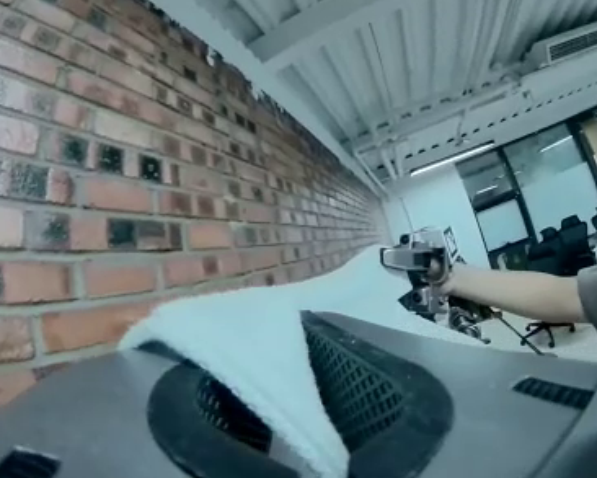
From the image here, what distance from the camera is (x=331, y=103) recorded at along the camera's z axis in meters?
1.87

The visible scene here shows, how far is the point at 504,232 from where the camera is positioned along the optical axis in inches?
142.64

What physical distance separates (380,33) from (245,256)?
1.59m

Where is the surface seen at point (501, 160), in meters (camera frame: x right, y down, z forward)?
(3.572, -1.215, 3.469)

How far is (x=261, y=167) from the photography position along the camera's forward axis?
0.74m

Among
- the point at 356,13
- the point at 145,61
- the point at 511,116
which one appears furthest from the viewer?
the point at 511,116

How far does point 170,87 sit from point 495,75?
277.6 centimetres

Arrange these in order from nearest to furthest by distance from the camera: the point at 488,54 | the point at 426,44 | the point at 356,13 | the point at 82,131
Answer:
the point at 82,131
the point at 356,13
the point at 426,44
the point at 488,54

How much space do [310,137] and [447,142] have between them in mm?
3406

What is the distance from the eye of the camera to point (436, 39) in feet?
4.20

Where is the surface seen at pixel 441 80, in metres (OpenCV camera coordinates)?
(1.348, -1.403, 1.793)

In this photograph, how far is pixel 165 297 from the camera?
1.190 ft

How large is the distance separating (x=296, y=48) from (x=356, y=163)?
5.630 ft

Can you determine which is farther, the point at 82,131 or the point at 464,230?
the point at 464,230

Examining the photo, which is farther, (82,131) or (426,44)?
(426,44)

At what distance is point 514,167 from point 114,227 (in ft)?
17.22

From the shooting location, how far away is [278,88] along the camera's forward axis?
1.08 metres

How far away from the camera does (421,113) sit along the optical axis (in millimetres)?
2214

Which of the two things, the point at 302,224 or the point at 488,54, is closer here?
the point at 302,224

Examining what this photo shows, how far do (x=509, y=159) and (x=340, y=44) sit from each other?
4.13 meters

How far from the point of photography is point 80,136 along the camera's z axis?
267 mm

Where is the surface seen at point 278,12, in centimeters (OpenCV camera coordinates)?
(-9.6, -113.5, 91.7)

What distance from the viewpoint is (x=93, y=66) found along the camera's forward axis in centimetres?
27.8
